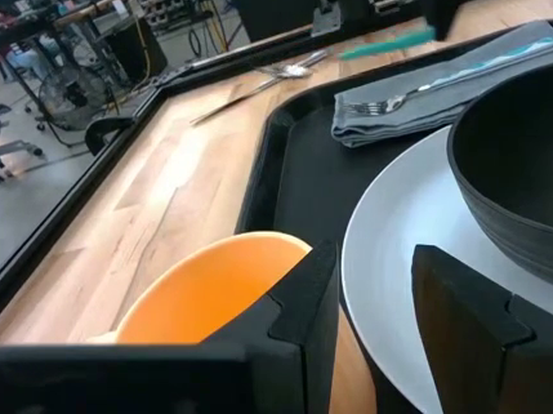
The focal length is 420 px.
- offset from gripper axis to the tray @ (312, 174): left 3.4 cm / down 6.5 cm
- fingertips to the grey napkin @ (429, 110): 29.9 cm
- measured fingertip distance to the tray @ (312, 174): 27.4 cm
